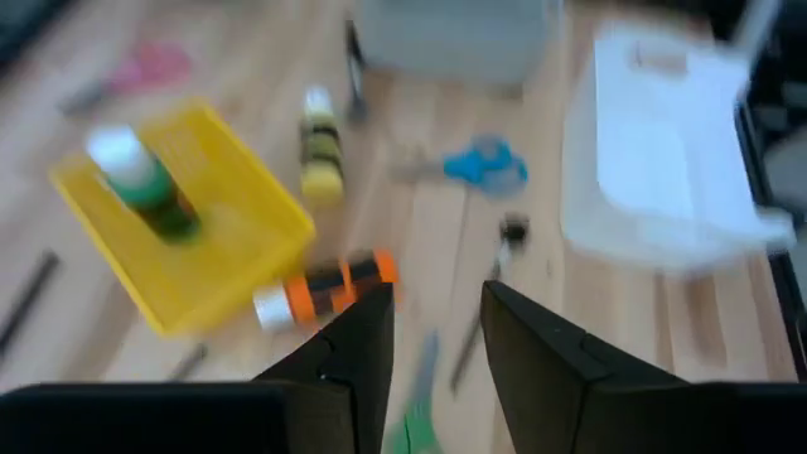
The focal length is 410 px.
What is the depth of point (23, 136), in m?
0.352
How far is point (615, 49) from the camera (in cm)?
36.9
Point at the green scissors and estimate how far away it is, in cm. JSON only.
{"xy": [412, 433], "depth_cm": 26.9}
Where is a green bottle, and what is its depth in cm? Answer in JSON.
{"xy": [144, 187], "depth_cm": 25.3}
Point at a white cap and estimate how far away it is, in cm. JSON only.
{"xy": [124, 159], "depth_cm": 23.3}
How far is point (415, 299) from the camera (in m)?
0.315
